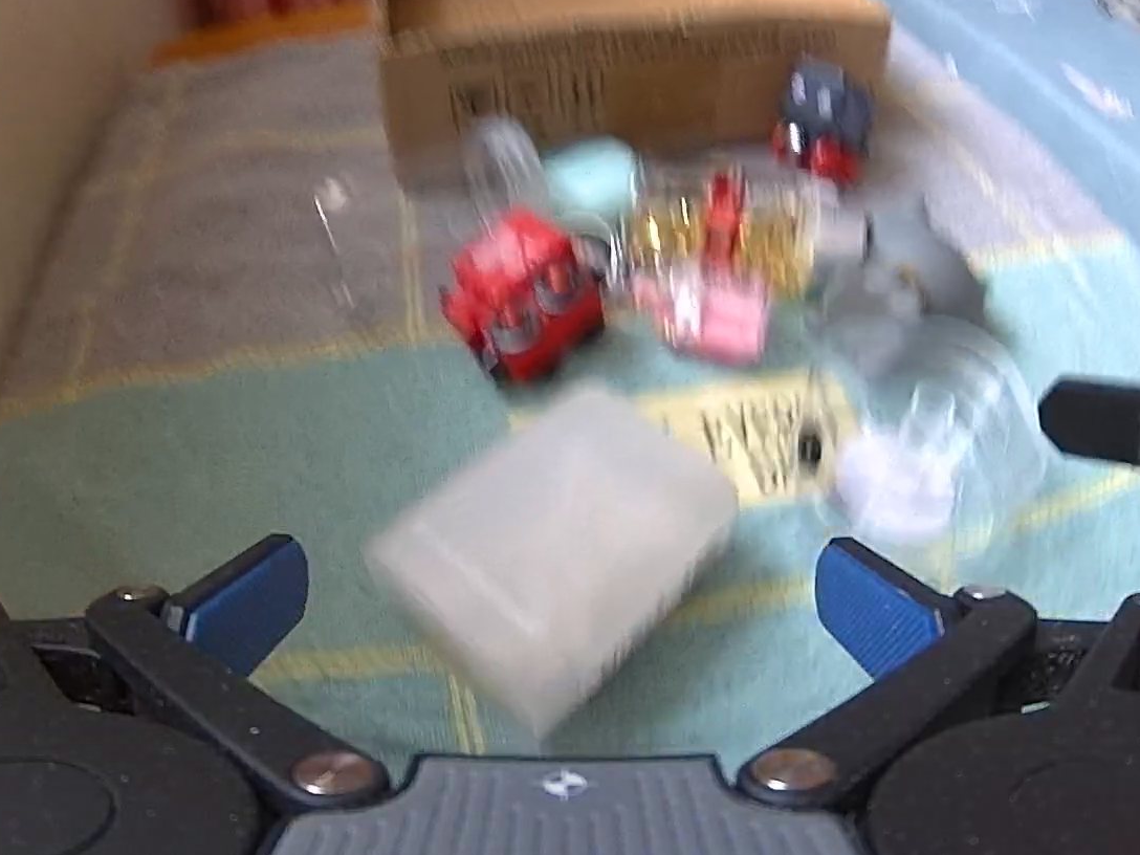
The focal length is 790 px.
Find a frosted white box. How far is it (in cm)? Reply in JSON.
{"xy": [546, 560], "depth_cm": 18.5}
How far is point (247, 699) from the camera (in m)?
0.07
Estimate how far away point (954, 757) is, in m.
0.06
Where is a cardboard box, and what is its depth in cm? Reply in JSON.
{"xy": [656, 25], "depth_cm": 32.2}
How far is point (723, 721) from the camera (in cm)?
19.1
